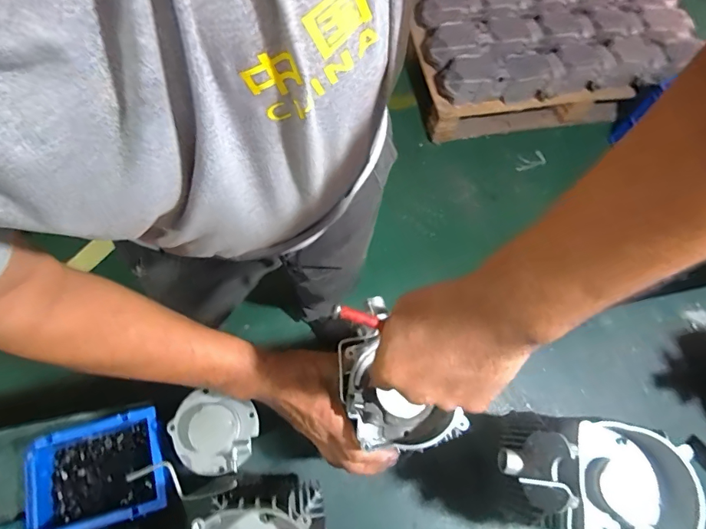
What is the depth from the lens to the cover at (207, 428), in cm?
47.6
